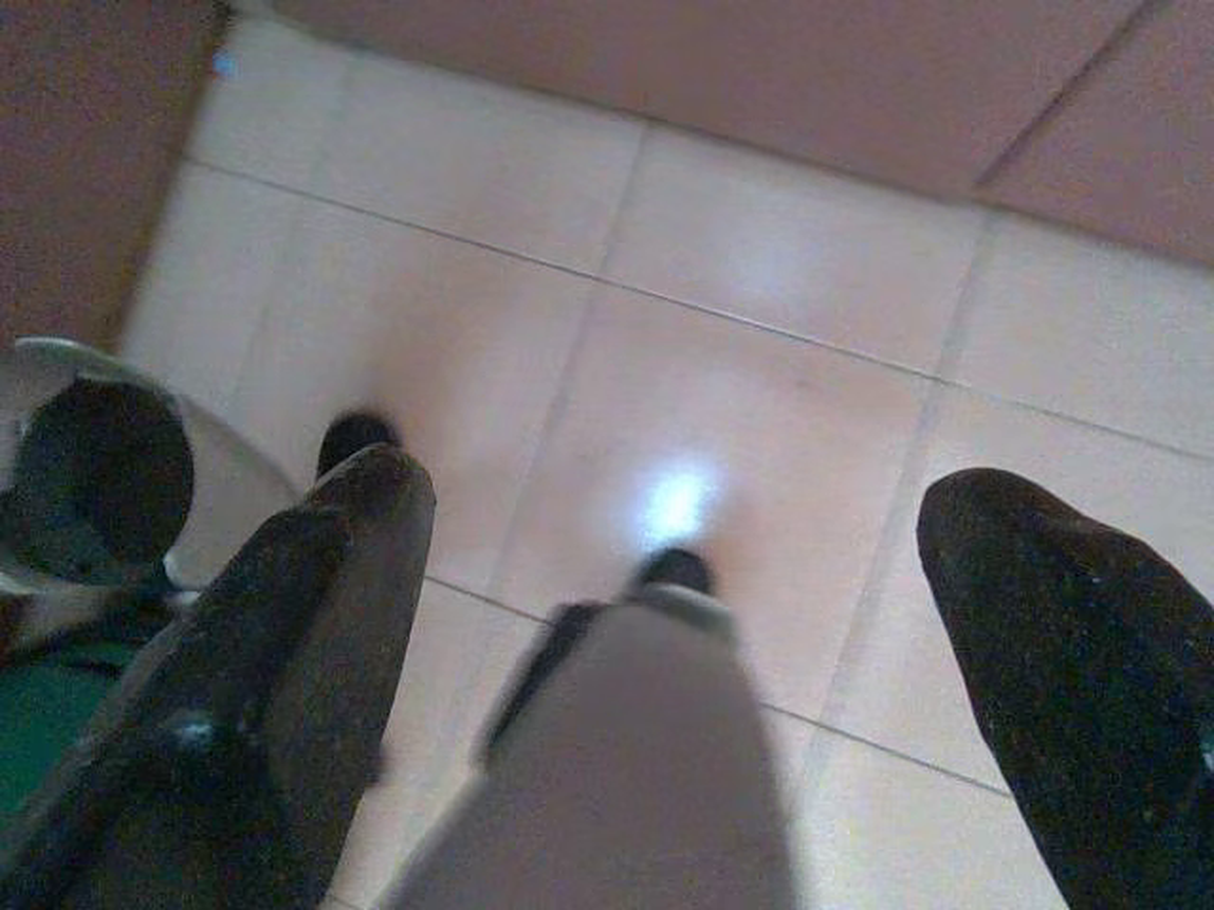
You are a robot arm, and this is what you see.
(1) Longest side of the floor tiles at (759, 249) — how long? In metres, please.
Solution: About 0.285 m.
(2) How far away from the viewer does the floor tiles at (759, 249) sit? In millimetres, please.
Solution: About 639 mm.
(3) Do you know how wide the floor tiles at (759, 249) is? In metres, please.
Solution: About 0.130 m.
